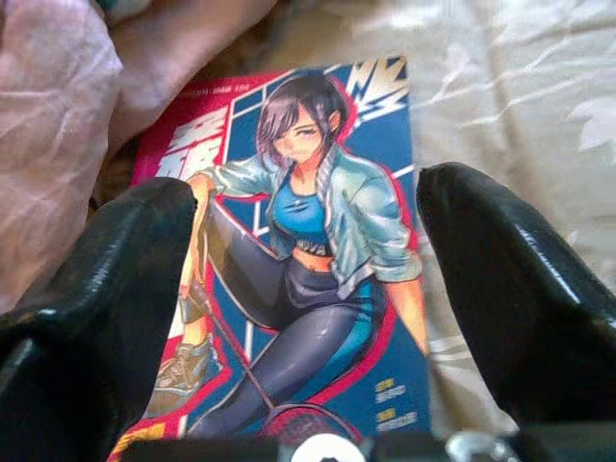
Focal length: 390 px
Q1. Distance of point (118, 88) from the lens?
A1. 173 millimetres

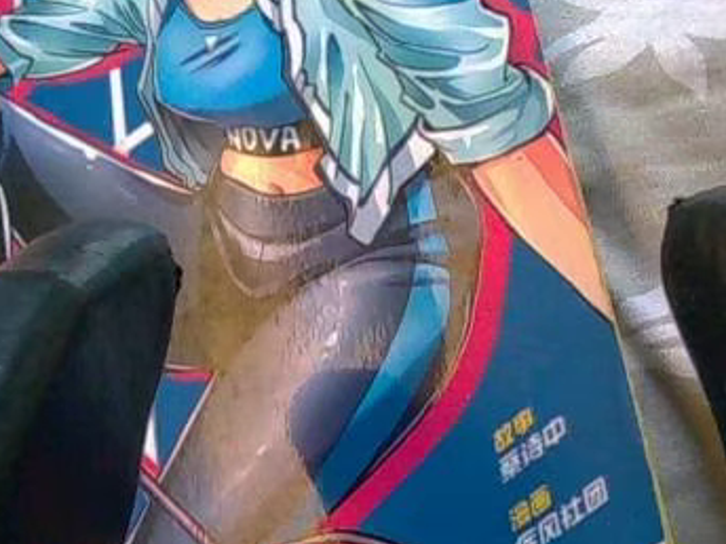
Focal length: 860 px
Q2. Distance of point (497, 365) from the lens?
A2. 112 millimetres

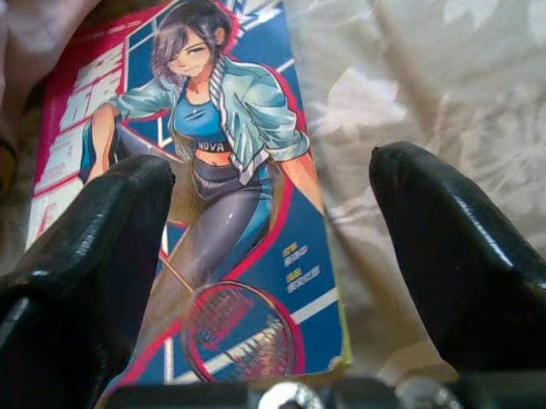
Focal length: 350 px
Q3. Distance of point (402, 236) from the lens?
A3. 86 millimetres

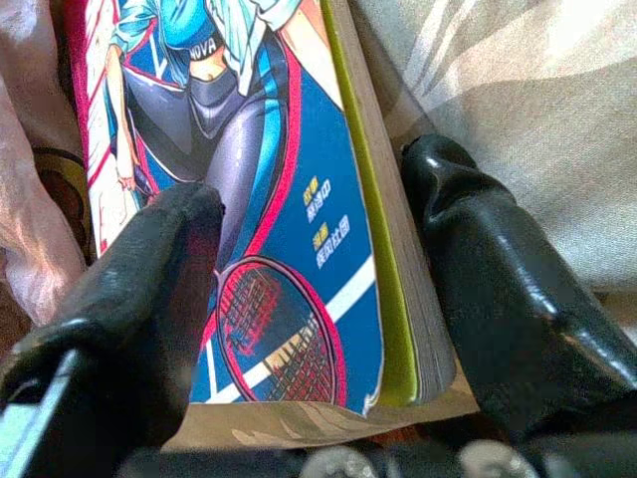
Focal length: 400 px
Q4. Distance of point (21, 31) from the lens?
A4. 184 millimetres

